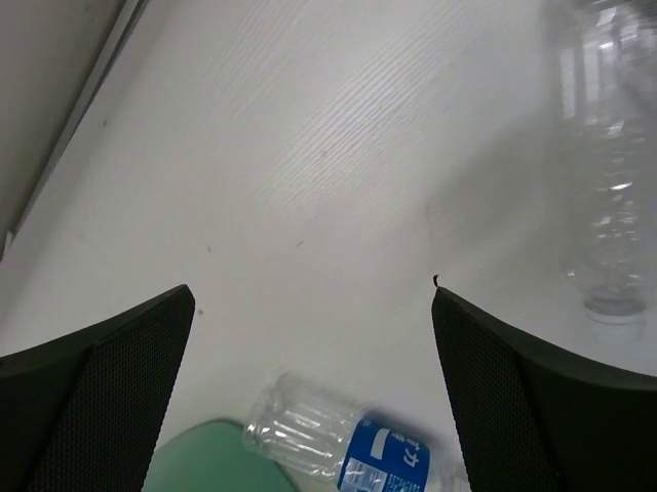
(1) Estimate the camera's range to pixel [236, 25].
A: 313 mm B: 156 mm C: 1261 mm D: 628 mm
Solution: A
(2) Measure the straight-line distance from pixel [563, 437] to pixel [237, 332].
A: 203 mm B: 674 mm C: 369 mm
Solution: C
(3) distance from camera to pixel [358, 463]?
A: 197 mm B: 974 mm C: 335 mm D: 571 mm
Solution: C
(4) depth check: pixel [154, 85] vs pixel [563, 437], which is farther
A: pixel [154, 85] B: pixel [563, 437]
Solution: A
